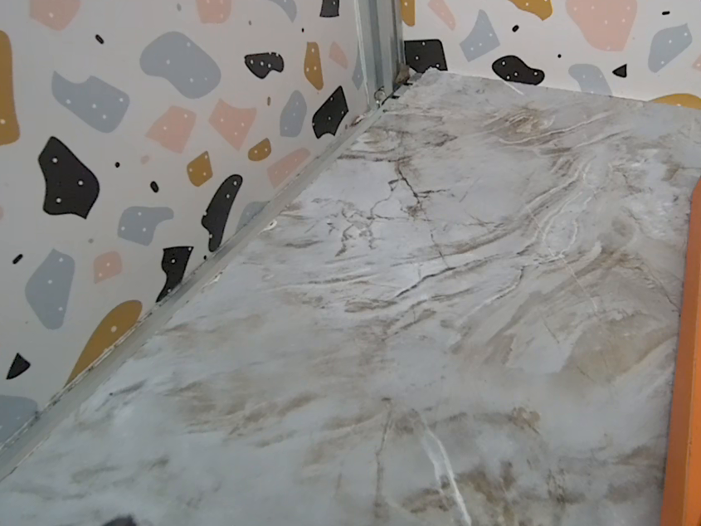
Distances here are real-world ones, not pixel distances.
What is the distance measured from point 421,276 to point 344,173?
118mm

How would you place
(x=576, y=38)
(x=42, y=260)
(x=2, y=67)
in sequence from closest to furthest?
(x=2, y=67)
(x=42, y=260)
(x=576, y=38)

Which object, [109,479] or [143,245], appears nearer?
[109,479]

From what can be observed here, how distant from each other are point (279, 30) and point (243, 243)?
17.5 cm

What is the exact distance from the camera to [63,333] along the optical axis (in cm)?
34.2

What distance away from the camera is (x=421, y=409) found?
0.24 metres

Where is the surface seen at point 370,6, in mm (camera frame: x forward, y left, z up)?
(508, -21, 223)

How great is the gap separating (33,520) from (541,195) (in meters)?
0.30

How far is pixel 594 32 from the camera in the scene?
1.466 feet

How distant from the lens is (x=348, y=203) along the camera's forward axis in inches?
14.49

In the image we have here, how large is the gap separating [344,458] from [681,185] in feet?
0.88

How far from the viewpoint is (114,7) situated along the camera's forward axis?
0.32 meters

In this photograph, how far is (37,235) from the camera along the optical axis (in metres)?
0.32

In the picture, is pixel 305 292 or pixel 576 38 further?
pixel 576 38

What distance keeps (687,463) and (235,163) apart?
0.34 m

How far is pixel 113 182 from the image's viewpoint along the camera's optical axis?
13.66 inches

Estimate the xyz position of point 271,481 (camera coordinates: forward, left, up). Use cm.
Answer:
(23.2, 2.9, -8.0)

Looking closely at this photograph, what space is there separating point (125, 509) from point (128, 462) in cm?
2.1

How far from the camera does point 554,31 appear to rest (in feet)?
1.52

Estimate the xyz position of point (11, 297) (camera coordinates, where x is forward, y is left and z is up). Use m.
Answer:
(0.313, 0.170, -0.015)

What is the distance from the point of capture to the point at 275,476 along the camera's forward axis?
0.766 feet

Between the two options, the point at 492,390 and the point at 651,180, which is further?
the point at 651,180

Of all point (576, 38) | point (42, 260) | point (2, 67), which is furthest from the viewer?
point (576, 38)
